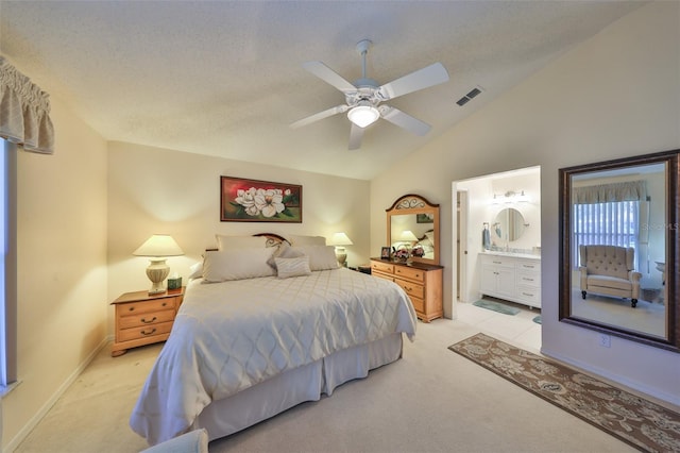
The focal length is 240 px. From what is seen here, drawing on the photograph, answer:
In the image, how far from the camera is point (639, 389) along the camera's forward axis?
6.50ft

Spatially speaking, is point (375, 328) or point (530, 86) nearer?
point (375, 328)

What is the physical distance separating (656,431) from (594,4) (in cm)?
319

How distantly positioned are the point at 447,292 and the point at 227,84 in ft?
12.3

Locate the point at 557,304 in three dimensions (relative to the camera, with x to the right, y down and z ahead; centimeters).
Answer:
(229, 82, 249)

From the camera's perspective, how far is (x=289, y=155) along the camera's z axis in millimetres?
3588

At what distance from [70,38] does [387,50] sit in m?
2.18

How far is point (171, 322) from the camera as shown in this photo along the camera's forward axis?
2678 mm

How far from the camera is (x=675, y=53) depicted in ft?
6.09

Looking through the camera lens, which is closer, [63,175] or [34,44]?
[34,44]

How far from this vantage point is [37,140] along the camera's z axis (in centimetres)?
151

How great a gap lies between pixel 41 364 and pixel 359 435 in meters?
2.33

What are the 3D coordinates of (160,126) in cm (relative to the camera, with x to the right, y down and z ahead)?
(-197, -110, 260)

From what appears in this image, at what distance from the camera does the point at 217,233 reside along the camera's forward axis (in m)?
3.40

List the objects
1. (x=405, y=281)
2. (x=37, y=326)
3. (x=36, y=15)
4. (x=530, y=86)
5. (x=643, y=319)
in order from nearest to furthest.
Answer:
(x=36, y=15) → (x=37, y=326) → (x=643, y=319) → (x=530, y=86) → (x=405, y=281)

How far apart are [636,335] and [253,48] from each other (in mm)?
3947

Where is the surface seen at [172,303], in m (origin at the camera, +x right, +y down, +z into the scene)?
(-1.89, 0.87, 2.67)

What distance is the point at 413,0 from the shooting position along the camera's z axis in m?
1.61

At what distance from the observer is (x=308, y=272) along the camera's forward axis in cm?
293

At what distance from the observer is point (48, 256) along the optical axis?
1.80 metres

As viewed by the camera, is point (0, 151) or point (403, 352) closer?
point (0, 151)

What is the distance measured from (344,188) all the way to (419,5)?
313 centimetres

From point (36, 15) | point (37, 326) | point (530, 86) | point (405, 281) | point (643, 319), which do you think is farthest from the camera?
point (405, 281)
